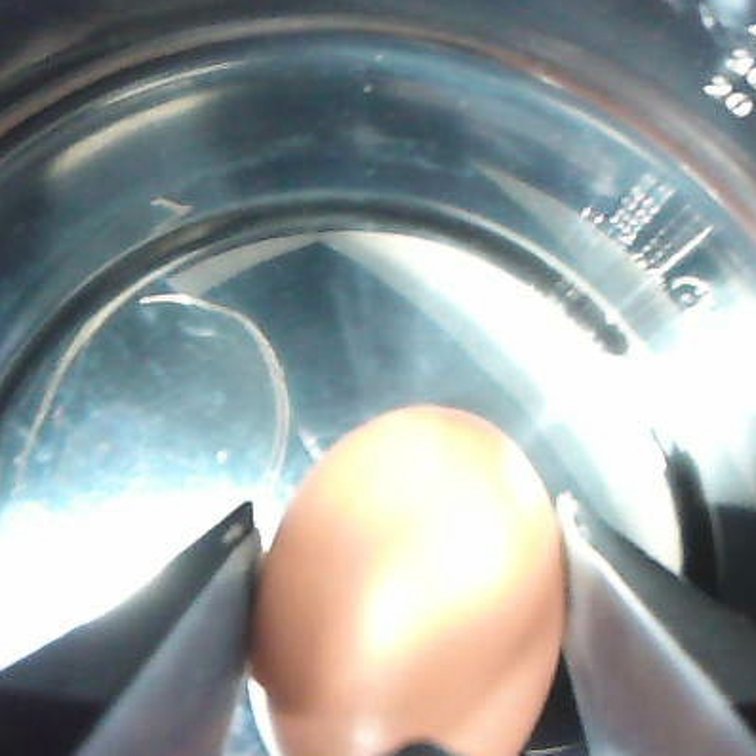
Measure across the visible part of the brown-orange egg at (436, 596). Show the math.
Physical size: about 4.3 cm
Edges: (253, 641), (564, 565)
Apparent size = sqrt((564 - 253)^2 + (641 - 565)^2) = 320 px
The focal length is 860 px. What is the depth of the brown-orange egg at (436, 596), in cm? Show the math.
Depth = focal length * physical size / apparent size = 860 * 4.3 / 320 = 11.6 cm
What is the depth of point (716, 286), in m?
0.156
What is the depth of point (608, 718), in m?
0.113
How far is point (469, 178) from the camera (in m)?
0.167
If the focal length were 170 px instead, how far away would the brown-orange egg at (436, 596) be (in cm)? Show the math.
Depth = focal length * physical size / apparent size = 170 * 4.3 / 320 = 2.3 cm
